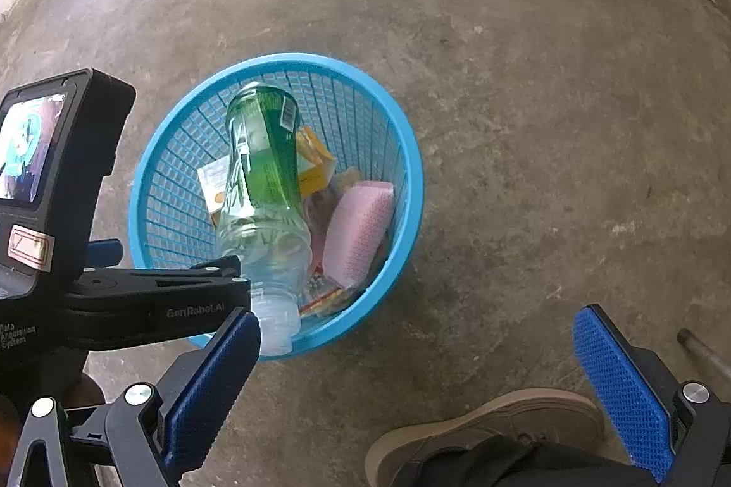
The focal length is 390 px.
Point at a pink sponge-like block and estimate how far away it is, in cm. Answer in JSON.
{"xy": [364, 213], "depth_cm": 35.3}
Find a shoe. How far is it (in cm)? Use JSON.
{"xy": [529, 415], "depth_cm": 39.0}
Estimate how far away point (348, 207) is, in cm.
36.2
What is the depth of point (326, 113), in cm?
36.0
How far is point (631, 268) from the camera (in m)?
0.47
